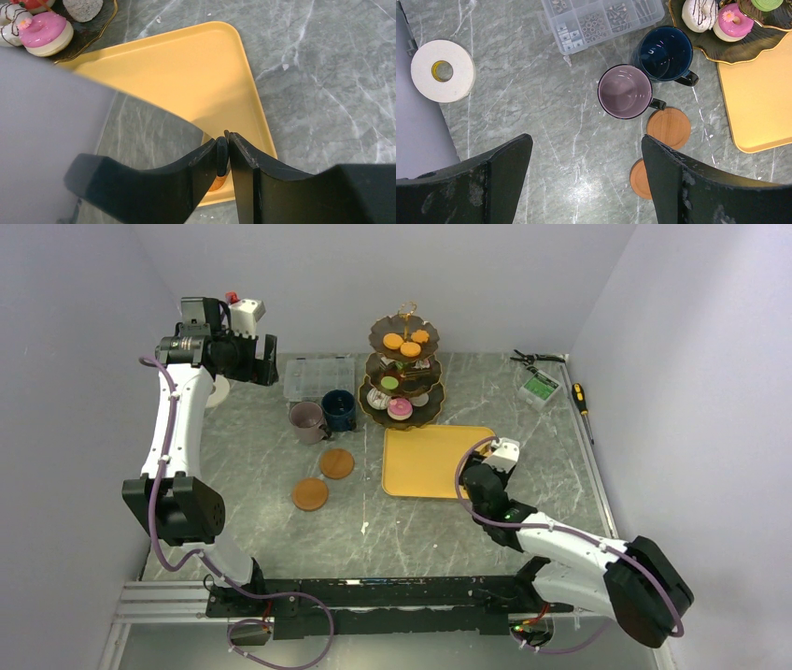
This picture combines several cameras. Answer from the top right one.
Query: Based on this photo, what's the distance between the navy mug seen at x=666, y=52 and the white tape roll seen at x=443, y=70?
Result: I get 44.2 centimetres.
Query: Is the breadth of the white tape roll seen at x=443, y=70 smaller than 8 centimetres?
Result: no
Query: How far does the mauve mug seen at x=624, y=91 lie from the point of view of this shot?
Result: Looks like 40.8 centimetres.
